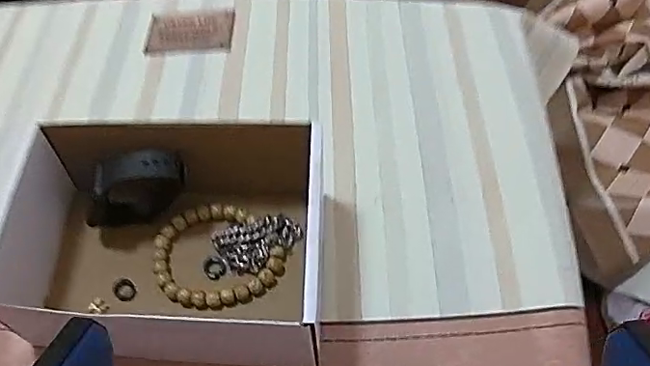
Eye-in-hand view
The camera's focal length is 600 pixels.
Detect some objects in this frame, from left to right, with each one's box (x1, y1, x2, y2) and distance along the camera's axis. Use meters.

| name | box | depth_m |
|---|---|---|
| wooden bead bracelet | [154, 204, 287, 310] | 0.342 |
| silver metal chain | [211, 213, 305, 276] | 0.355 |

